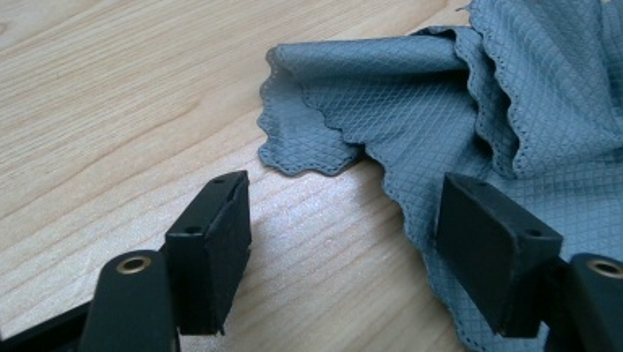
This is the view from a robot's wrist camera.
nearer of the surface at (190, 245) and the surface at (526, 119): the surface at (190, 245)
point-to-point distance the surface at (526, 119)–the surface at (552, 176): 1.9 cm
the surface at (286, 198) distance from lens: 11.5 cm
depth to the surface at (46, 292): 9.9 cm
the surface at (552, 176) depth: 10.2 cm
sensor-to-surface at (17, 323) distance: 9.5 cm
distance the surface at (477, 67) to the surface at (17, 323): 15.3 cm
